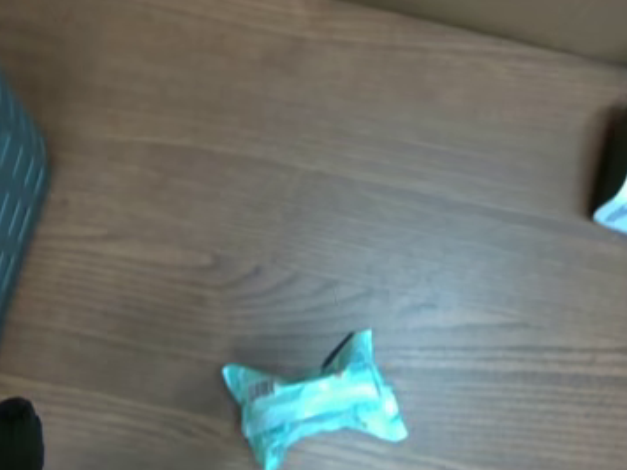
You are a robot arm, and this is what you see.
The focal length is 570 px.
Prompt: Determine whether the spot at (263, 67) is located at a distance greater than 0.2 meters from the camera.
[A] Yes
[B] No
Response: A

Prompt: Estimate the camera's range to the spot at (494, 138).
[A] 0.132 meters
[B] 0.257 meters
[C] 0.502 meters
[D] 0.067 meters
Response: C

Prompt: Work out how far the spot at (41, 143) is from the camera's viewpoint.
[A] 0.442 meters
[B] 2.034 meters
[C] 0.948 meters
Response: A

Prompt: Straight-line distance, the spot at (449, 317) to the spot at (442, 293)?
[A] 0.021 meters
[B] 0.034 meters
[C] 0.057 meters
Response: A

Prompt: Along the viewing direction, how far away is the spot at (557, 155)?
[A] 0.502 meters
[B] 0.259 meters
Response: A

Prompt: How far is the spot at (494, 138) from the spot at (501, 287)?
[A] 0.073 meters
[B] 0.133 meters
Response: B

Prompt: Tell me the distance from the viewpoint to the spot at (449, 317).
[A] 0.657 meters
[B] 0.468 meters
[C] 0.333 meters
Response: B

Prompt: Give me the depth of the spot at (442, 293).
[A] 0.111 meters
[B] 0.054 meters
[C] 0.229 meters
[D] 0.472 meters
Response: D

